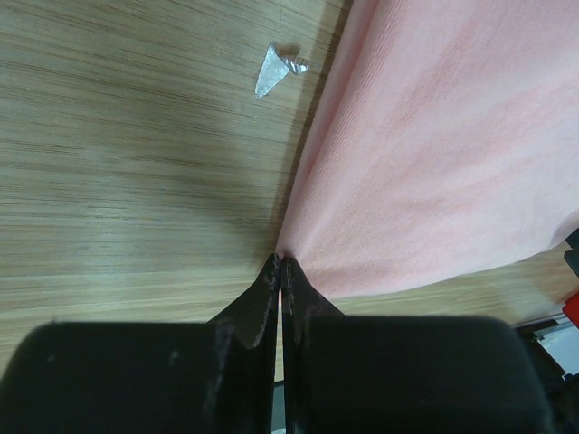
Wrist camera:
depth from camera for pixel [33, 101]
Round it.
8cm

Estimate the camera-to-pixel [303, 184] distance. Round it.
13cm

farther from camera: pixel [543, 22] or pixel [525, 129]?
Pixel [525, 129]

